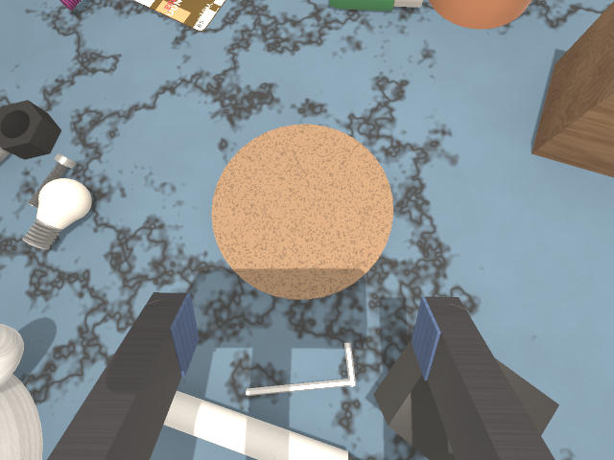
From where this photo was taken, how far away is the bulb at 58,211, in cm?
16.0
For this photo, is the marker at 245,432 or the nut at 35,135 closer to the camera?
marker
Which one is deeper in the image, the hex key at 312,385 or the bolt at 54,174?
bolt
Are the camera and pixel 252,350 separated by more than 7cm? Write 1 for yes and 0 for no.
1
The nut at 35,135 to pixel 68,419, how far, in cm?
14.3
